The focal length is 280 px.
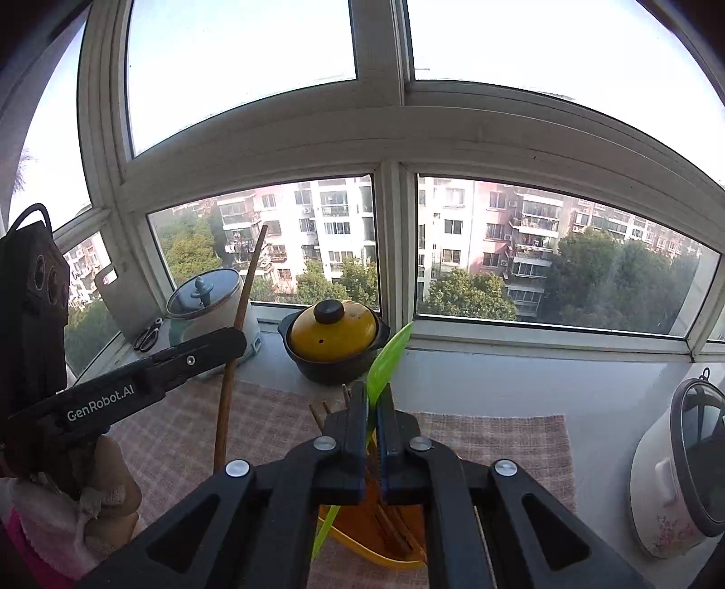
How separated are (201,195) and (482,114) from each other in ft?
1.729

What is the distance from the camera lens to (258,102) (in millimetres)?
314

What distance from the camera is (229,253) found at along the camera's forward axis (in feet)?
1.915

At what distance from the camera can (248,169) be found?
386mm

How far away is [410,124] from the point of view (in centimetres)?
29.8

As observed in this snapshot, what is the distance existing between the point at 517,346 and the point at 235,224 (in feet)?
2.097

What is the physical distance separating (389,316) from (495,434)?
0.936 ft

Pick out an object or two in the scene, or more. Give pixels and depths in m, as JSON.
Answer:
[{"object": "green spoon", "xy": [389, 358], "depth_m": 0.118}]

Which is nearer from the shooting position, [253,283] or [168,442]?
[168,442]

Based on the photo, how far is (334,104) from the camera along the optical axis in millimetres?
303

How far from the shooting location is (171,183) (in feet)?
1.396

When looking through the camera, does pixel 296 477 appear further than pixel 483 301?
No

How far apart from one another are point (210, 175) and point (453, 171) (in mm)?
416

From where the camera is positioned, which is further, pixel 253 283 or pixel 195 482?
pixel 253 283

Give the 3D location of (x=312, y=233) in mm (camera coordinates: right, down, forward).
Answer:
(-100, -157, 508)

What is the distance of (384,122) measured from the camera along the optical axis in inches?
11.93

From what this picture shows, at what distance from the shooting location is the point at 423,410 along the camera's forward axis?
42.0 cm

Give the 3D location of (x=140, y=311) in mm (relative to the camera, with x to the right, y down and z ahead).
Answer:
(-653, -12, 617)
